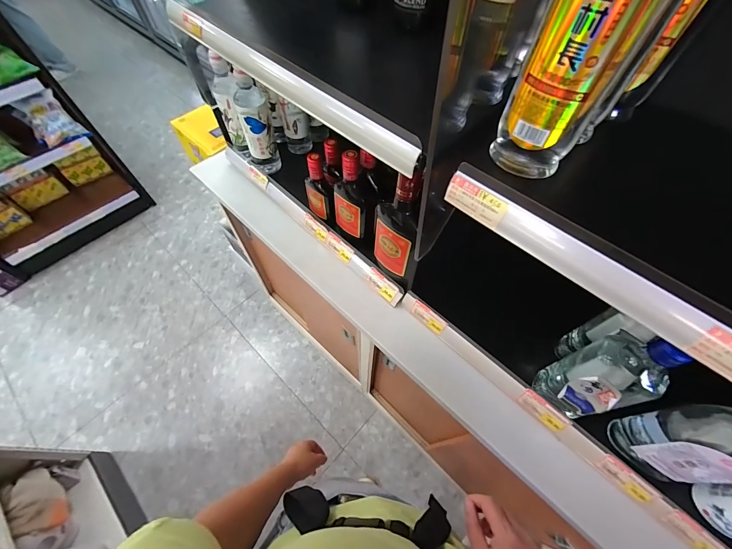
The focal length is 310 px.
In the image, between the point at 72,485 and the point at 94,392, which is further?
the point at 94,392

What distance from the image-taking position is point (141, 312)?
4.783 feet

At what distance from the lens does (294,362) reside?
4.343ft

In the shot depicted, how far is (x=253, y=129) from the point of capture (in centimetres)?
65.8

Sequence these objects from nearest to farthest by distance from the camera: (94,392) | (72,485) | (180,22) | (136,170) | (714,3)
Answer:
(714,3) < (180,22) < (72,485) < (94,392) < (136,170)

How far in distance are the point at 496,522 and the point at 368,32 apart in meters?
0.789

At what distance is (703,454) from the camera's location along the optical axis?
0.352 m

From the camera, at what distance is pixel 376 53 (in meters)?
0.597

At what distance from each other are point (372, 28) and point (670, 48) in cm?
45.2

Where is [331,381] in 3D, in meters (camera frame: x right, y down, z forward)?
(-0.144, 0.446, 1.295)

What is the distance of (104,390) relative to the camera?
1.277 meters

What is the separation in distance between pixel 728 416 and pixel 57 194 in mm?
2623

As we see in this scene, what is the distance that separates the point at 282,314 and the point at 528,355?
1.076 metres

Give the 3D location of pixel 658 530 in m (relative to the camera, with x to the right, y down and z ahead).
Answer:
(0.406, 0.355, 0.430)

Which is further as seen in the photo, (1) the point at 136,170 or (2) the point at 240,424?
(1) the point at 136,170

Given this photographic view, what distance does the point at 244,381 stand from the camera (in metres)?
1.300

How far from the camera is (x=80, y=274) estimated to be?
1572 millimetres

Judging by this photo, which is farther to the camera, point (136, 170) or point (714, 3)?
point (136, 170)

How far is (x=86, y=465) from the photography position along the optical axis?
3.546 feet

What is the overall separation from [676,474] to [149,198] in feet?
7.564

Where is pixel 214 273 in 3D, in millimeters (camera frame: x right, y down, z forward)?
(-761, -5, 1553)

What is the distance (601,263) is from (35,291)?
219.1 centimetres

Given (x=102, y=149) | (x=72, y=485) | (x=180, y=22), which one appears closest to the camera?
(x=180, y=22)
